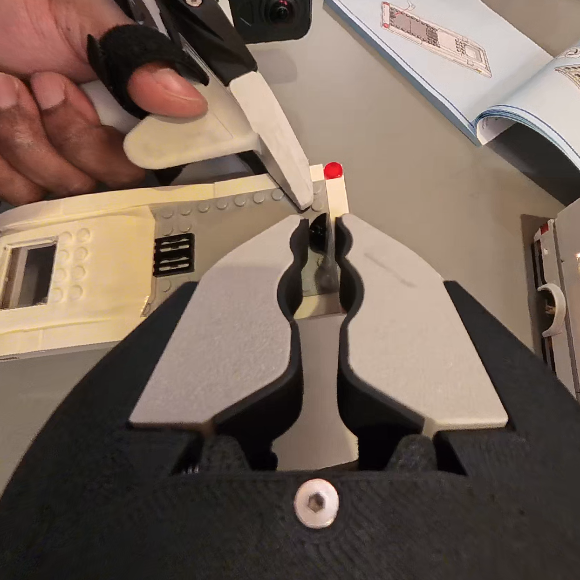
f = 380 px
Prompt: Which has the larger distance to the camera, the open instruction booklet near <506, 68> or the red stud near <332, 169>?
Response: The open instruction booklet.

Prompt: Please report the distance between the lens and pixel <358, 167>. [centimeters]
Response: About 25.6 cm.

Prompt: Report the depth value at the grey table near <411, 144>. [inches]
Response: About 10.3 in.

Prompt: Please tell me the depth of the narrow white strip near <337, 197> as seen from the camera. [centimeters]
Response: About 15.0 cm.

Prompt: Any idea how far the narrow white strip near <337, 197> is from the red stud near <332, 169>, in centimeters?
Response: About 1.4 cm.

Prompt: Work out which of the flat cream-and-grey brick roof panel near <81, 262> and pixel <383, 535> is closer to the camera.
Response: Pixel <383, 535>.

